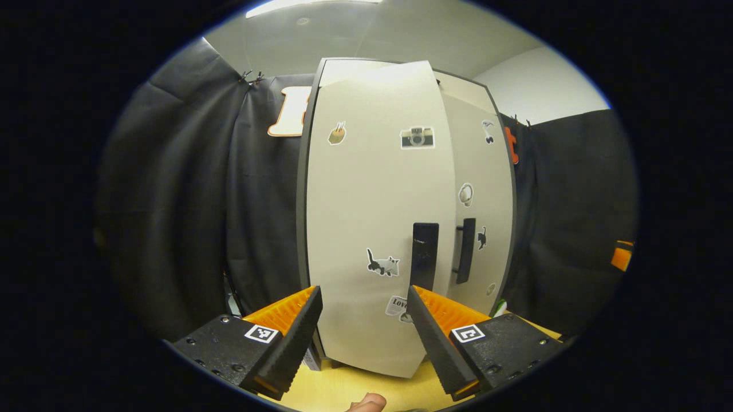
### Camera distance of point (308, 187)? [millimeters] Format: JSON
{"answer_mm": 311}

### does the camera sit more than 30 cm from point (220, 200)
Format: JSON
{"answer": true}

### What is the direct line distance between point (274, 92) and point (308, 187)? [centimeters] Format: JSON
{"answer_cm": 70.3}

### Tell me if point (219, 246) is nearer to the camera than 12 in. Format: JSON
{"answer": false}

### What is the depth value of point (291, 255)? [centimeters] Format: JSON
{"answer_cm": 65.9}

